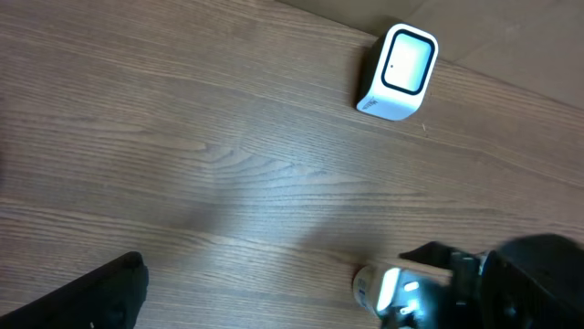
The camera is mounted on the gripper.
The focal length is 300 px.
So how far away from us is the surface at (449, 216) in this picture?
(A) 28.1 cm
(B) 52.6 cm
(B)
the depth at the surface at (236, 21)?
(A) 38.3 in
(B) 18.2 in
(B)
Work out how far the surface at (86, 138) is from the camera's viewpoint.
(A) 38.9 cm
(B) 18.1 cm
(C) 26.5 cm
(A)
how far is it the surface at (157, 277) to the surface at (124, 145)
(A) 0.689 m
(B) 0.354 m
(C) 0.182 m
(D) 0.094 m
(C)
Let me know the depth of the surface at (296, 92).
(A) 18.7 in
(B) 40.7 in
(A)
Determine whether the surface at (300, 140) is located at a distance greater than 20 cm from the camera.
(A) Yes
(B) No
(A)
